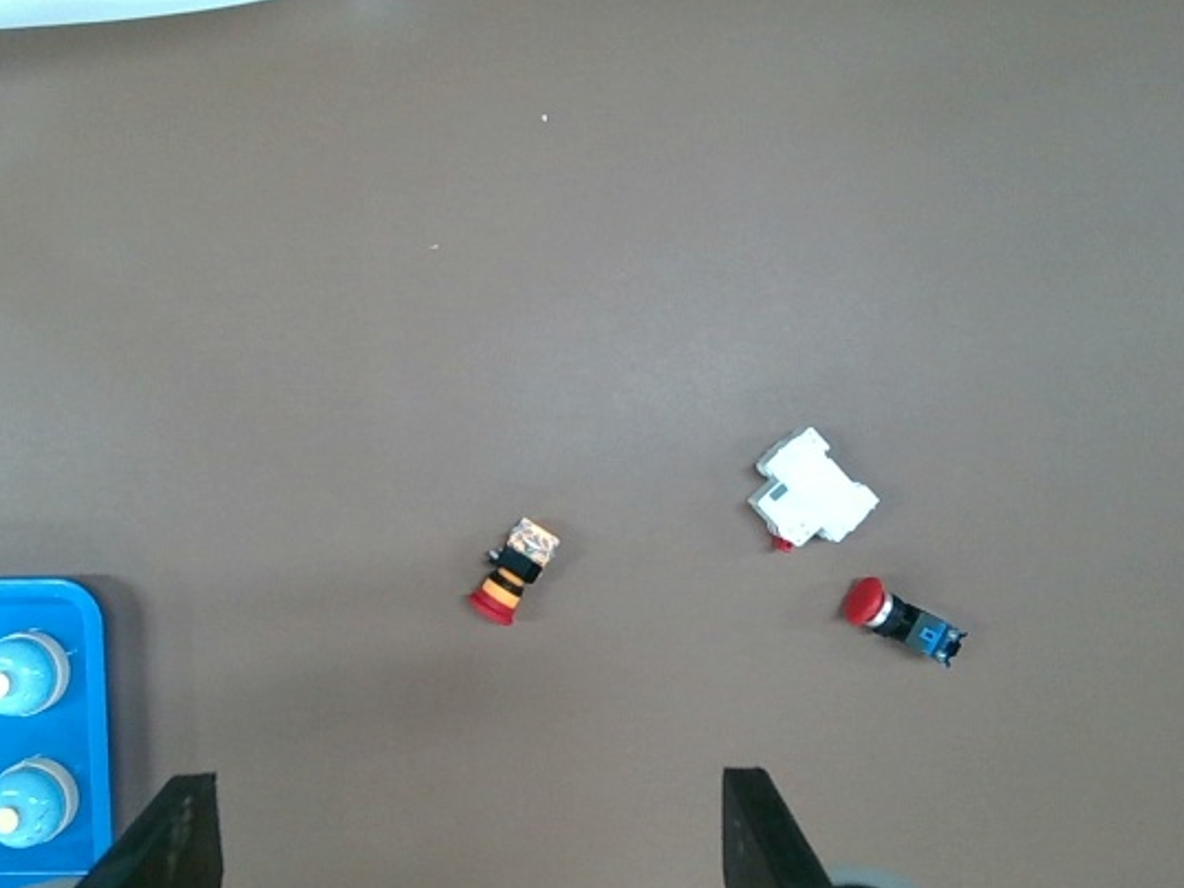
Prompt: How wide is the white block-shaped breaker where the fingers would close on it, in centimeters? A rough figure will do. Reply in plain English.
Response: The true width of the white block-shaped breaker is 8 cm.

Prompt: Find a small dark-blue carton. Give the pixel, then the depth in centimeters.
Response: I can't answer that: there isn't a small dark-blue carton in the photo.

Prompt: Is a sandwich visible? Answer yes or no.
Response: no

Prompt: Locate a red push-button and estimate the distance from the camera (centimeters).
Response: (900, 613), 61 cm

